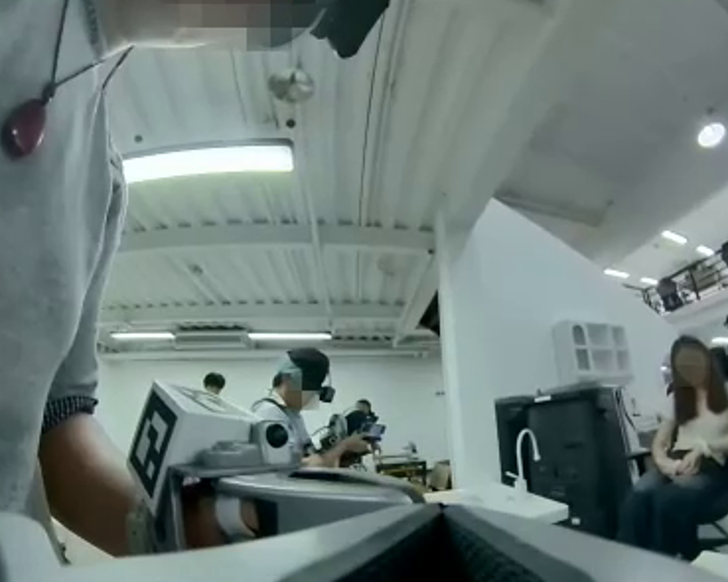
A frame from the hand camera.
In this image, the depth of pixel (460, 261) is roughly 2.1 m.
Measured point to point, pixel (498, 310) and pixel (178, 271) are 3.5 m apart.
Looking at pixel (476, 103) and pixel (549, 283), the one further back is pixel (549, 283).
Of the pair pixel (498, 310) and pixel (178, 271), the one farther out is pixel (178, 271).
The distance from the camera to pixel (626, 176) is 4.7 m.
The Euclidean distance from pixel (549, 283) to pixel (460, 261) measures 1.7 m.
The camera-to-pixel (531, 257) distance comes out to 3.2 m.
